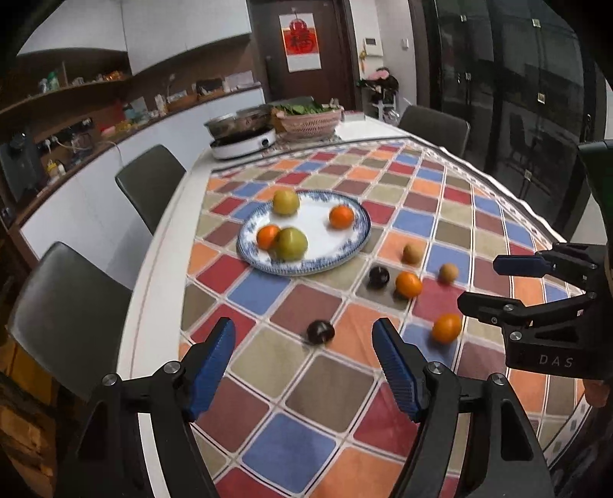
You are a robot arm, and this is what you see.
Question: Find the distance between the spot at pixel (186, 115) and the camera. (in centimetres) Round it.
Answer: 142

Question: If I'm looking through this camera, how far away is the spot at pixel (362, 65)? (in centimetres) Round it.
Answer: 163

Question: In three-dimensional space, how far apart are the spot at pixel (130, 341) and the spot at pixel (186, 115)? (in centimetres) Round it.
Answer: 184

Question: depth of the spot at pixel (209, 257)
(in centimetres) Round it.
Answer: 37

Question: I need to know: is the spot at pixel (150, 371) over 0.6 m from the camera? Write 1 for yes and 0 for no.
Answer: 0

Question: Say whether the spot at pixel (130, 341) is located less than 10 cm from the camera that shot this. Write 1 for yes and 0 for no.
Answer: 0

